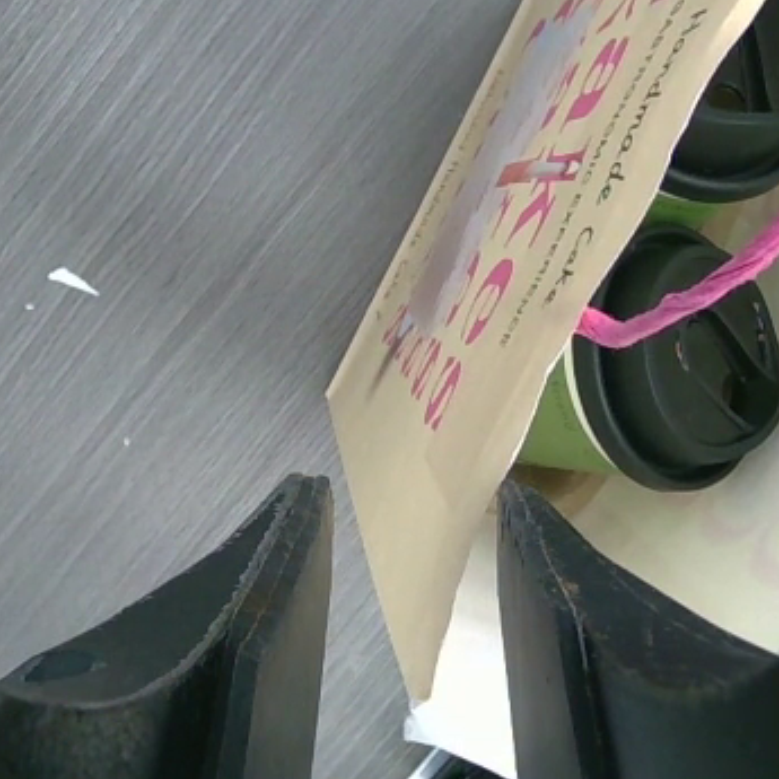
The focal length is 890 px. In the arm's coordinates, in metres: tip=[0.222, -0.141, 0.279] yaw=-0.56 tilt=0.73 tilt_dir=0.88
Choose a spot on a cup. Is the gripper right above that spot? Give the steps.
Cup: pixel (667, 412)
Going straight down, the gripper lands at: (351, 338)
Gap right in the picture ≈ 0.089 m
Gap up in the picture ≈ -0.008 m
Picture right, in the arm's axes = (cos(yaw), sin(yaw)) = (cos(-0.56), sin(-0.56)) = (0.847, -0.531)
Picture up, in the arm's axes = (-sin(yaw), cos(yaw)) = (0.531, 0.847)
Move = gap right · picture right + gap up · picture up = 0.089 · (0.847, -0.531) + (-0.008) · (0.531, 0.847) = (0.071, -0.054) m
Goal = tip + move = (0.222, -0.141) + (0.071, -0.054) = (0.293, -0.195) m
Distance to move = √(0.071² + (-0.054)²) = 0.089 m
Lined up (within 0.02 m)? 0.089 ≥ 0.02, so no
